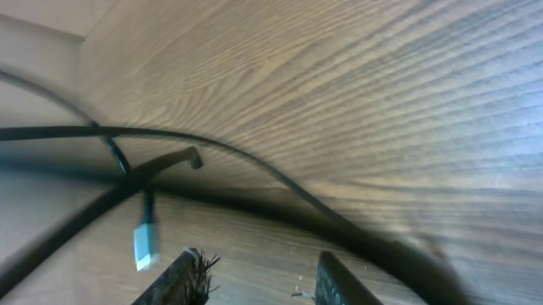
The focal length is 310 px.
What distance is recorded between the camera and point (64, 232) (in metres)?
0.757

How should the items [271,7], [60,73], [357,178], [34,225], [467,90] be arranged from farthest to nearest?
[60,73] > [34,225] > [271,7] > [357,178] > [467,90]

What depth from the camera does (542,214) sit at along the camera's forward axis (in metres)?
0.165

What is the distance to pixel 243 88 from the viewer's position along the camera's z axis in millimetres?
334

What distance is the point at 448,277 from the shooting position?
19.4 centimetres

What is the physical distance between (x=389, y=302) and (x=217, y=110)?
10.14 inches

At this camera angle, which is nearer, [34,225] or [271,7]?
[271,7]

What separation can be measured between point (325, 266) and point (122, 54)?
61.3 centimetres

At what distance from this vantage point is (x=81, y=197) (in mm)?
731

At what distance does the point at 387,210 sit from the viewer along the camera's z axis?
8.72 inches

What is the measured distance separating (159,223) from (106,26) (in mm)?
458

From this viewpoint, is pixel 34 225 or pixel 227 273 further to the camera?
pixel 34 225

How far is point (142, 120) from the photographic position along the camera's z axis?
0.509 metres

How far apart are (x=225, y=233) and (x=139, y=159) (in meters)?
0.247

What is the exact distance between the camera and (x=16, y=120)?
70.7 centimetres

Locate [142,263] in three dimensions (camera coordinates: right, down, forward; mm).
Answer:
(-206, 176, 491)

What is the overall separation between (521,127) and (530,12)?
2.45 inches

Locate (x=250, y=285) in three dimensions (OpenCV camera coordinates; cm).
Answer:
(-2.1, 13.4, 31.5)

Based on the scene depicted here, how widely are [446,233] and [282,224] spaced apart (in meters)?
0.137

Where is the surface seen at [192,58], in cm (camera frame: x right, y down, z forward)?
(-10.4, -12.4, 40.8)

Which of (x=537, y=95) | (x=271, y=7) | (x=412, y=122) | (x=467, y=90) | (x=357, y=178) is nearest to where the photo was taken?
(x=537, y=95)

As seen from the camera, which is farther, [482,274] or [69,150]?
[69,150]

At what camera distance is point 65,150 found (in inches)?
30.16
